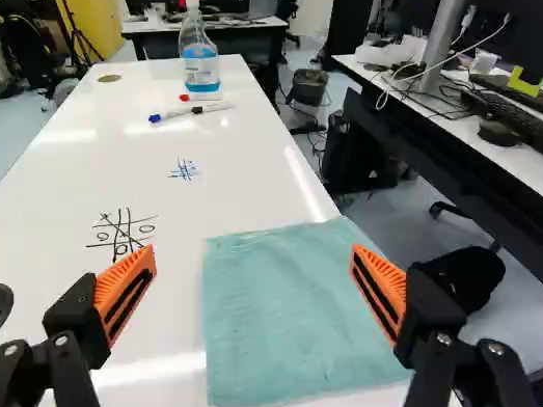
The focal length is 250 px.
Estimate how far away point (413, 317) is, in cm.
11.1
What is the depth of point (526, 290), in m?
1.116
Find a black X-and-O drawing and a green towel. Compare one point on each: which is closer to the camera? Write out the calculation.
Black X-and-O drawing: at (121, 234), depth ≈ 37.9 cm
Green towel: at (292, 316), depth ≈ 27.2 cm
Depths: 27.2 < 37.9
Closer to the camera: green towel
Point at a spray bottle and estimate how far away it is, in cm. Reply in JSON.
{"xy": [200, 66], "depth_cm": 72.6}
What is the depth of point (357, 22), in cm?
267.2
